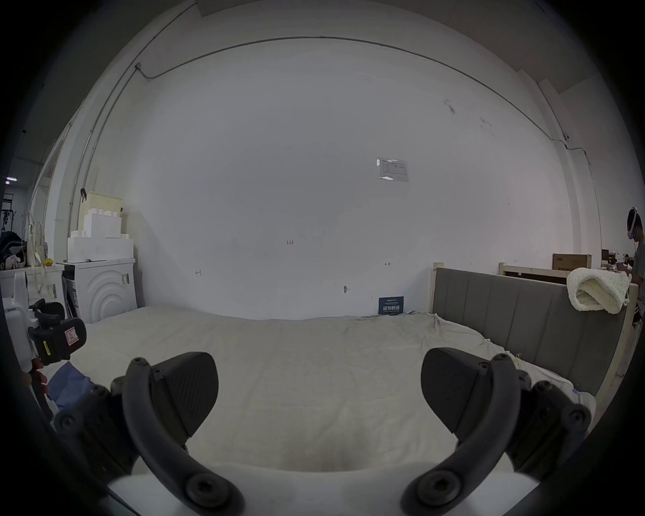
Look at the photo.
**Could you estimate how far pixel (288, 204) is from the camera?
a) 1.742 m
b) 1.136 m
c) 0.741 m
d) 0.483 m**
b

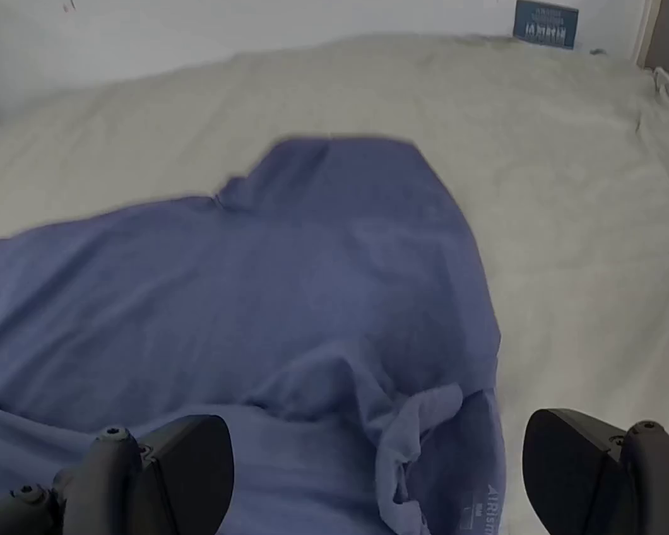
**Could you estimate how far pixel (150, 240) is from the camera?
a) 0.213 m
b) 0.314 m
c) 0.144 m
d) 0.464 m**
b

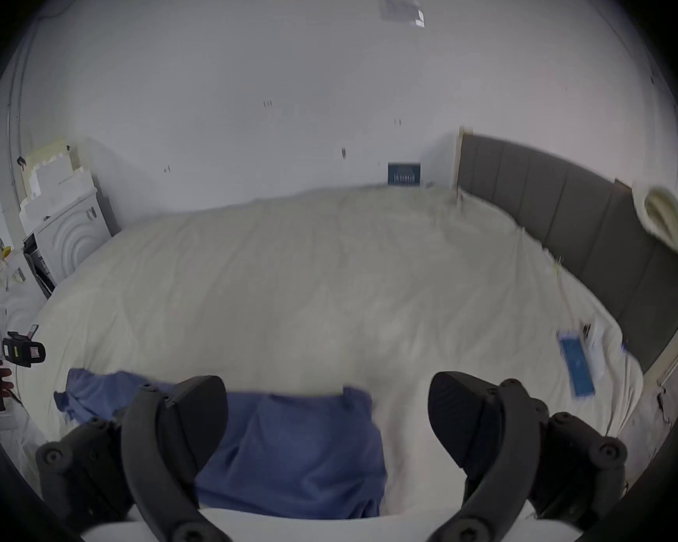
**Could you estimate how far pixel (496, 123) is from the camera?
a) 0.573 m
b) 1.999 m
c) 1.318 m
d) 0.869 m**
d

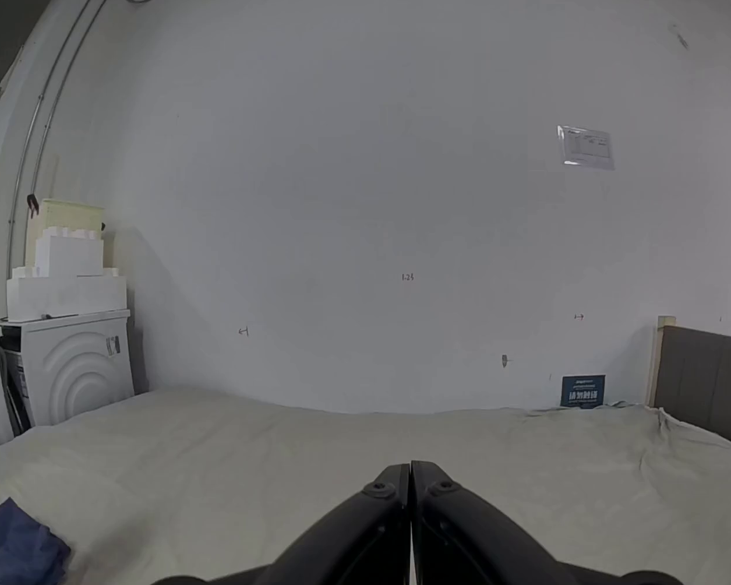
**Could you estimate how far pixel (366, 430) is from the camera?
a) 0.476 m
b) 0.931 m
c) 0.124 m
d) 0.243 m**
b

